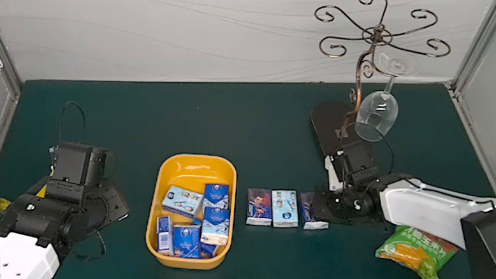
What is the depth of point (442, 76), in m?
1.279
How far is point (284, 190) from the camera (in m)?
1.000
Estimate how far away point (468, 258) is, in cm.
52.4
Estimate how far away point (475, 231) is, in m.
0.502
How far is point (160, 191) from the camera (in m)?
0.972
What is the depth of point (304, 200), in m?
0.989
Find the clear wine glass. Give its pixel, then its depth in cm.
(376, 116), 90.3 cm
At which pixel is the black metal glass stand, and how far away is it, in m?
(335, 130), 1.119 m
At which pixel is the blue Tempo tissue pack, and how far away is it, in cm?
(185, 239), 90.1 cm
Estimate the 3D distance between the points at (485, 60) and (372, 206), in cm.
69.6
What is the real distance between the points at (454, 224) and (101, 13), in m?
0.860
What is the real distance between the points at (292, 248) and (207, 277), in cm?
18.5
